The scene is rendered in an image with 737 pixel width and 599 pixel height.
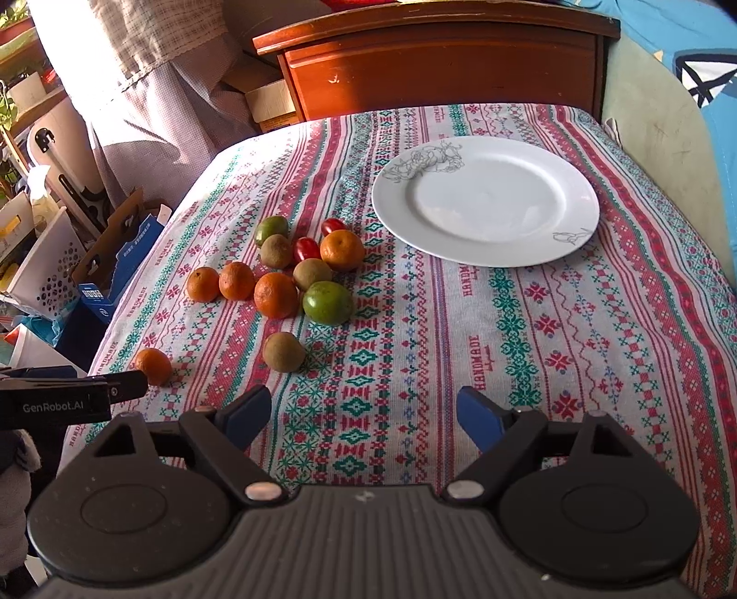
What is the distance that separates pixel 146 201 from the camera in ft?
1.936

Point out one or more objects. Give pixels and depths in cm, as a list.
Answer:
- lone kiwi (283, 351): 20.3 cm
- empty white plate (485, 202): 27.4 cm
- wooden headboard (441, 60): 35.1 cm

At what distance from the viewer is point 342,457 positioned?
0.169 m

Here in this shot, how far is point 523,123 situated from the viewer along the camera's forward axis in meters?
0.356

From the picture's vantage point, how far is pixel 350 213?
12.02 inches

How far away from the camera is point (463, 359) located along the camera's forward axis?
19.4cm

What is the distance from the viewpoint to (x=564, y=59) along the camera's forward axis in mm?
302

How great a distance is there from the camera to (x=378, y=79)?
39.0cm

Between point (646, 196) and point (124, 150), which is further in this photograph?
point (124, 150)

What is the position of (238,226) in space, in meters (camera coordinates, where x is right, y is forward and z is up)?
(-0.129, 0.328, 0.086)

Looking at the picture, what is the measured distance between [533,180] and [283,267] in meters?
0.241

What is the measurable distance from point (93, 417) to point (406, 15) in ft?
1.582

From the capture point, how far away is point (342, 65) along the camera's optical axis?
14.90 inches

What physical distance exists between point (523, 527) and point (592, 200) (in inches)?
11.35

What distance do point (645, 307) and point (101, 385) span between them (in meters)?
0.340

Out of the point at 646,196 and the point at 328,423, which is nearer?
the point at 328,423

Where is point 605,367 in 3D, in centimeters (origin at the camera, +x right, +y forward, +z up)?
(14.2, 16.4, -3.4)

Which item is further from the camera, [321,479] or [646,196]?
[646,196]
